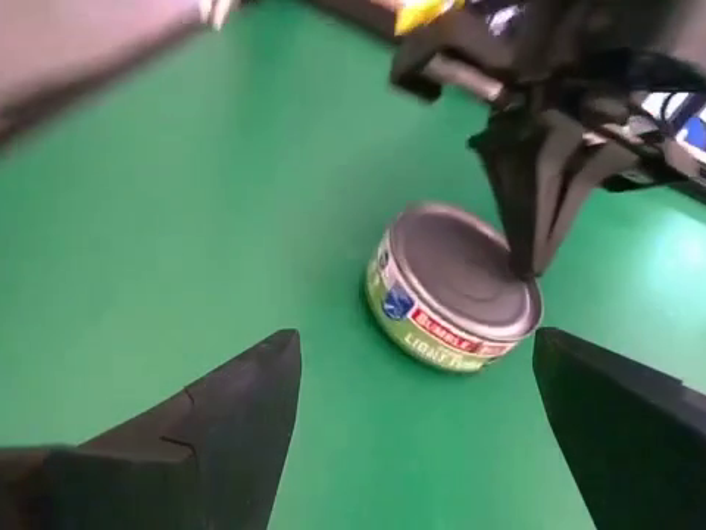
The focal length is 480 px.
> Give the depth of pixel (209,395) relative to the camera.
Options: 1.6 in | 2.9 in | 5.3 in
2.9 in
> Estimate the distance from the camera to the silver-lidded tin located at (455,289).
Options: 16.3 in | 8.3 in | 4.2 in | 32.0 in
8.3 in
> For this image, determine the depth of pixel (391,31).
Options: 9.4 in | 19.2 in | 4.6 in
19.2 in
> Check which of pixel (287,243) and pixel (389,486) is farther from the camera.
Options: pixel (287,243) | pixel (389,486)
pixel (287,243)
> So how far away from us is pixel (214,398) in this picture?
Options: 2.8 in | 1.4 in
2.8 in
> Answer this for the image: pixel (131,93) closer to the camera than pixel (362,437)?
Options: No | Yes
No
